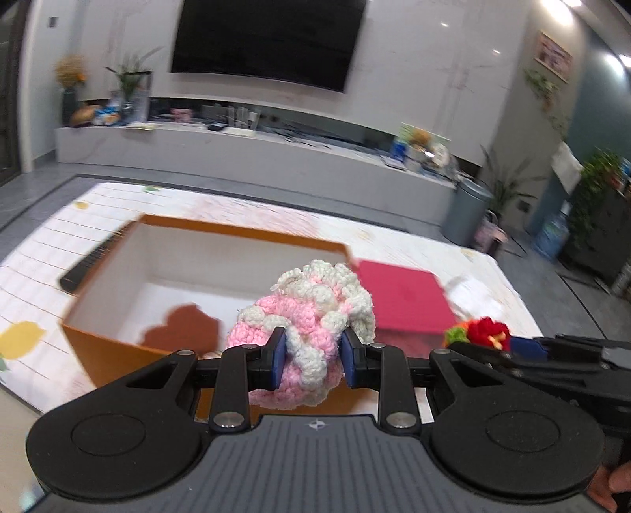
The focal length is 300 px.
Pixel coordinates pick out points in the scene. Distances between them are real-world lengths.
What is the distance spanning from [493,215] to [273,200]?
1463mm

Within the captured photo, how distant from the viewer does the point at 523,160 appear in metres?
1.79

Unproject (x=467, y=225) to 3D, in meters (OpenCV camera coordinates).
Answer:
(0.944, -0.247, 1.650)

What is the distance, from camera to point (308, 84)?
4.964ft

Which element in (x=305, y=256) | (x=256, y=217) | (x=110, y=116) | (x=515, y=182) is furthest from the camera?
(x=515, y=182)

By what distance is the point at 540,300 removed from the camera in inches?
56.39

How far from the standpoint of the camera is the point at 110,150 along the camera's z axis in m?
1.56

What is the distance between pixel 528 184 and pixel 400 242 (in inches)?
82.02

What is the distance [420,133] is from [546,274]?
144.1cm

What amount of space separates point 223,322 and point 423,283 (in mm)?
258

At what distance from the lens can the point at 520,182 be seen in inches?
73.38

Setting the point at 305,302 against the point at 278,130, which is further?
the point at 278,130

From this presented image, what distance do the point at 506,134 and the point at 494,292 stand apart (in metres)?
1.81

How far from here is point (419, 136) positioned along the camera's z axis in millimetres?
1714

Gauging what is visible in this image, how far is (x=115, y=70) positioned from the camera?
138.3cm

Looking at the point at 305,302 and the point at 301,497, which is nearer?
the point at 301,497

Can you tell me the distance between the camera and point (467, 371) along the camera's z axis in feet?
0.26

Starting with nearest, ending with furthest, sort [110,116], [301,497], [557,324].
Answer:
[301,497], [557,324], [110,116]

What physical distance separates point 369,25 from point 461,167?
1.18 meters

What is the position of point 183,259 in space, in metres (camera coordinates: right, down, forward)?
(-0.186, -0.010, 0.390)

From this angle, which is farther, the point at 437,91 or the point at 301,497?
the point at 437,91

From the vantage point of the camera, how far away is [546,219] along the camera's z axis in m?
2.07

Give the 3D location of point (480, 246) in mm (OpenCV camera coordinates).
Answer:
(1069, -125, 1702)
